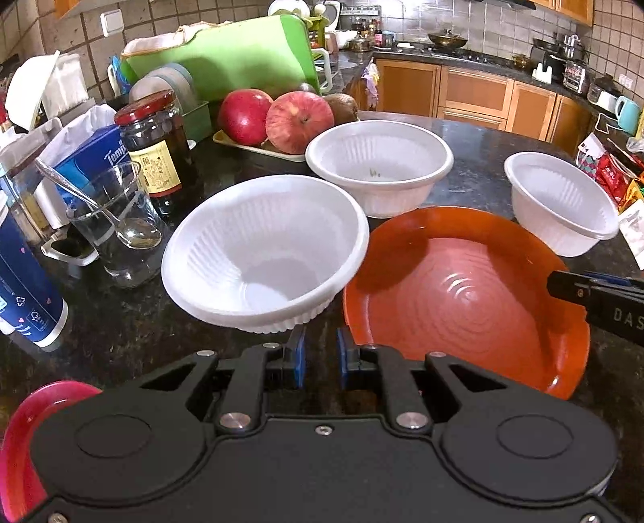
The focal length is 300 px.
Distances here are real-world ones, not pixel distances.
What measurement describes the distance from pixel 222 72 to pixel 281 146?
11.62 inches

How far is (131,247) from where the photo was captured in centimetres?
23.4

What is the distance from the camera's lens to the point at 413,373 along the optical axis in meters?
0.089

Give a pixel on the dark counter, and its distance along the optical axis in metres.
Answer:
[120, 329], 0.210 metres

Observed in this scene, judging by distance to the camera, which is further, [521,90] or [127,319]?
[521,90]

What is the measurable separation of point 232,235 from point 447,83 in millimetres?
2422

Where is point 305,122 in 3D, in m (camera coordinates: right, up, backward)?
(-0.024, 0.162, -0.316)

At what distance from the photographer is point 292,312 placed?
144mm

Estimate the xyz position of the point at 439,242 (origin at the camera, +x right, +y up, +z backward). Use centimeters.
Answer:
(9.7, 1.9, -24.6)

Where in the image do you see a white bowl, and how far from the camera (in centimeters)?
(262, 257), 24.1 centimeters

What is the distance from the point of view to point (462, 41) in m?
1.782

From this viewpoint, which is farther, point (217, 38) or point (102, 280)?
point (217, 38)

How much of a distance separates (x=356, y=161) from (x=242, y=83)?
1.155 ft

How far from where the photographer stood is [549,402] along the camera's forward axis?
0.055 meters

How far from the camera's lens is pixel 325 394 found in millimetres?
174

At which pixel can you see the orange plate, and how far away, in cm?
(462, 290), 21.4 cm

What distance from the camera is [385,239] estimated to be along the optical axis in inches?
9.33

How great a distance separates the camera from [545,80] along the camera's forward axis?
1.614 meters

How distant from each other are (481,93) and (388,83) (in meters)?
0.770

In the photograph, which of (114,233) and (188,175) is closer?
(114,233)
